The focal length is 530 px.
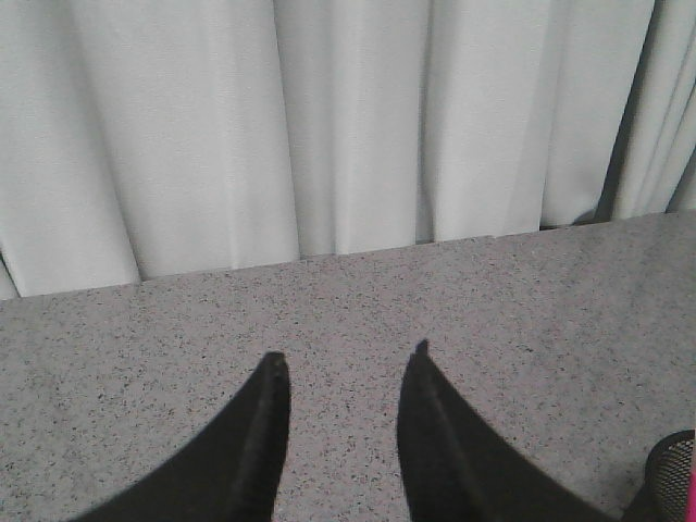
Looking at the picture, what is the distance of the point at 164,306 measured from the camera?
49.6 centimetres

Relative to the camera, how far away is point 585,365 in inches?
18.12

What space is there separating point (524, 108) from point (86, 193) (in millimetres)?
403

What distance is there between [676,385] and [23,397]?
0.518 meters

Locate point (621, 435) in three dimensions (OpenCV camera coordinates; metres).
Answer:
(0.205, 0.147, 0.406)

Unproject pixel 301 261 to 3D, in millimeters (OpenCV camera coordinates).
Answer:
(-49, 23, 557)

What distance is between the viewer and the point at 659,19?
0.540 meters

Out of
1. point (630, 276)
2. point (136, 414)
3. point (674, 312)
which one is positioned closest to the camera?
point (136, 414)

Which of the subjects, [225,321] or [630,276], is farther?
[630,276]

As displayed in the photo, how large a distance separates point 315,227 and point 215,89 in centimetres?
19.0

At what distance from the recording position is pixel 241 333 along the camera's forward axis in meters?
0.473

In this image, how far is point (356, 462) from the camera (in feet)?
1.240

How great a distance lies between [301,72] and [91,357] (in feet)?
0.981

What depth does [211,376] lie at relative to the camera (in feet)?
1.421

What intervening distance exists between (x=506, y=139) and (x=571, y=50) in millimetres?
114

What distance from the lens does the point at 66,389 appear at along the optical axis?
1.369ft

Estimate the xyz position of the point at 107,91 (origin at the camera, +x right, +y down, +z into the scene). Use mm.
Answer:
(-200, -122, 448)

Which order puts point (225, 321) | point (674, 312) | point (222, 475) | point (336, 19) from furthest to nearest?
1. point (674, 312)
2. point (225, 321)
3. point (336, 19)
4. point (222, 475)

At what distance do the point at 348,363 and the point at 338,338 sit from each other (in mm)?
30

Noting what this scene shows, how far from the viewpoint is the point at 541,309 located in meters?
0.514

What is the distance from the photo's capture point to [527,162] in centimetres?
55.7

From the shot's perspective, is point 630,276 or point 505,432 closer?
point 505,432

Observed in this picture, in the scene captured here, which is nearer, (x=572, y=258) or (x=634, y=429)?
(x=634, y=429)
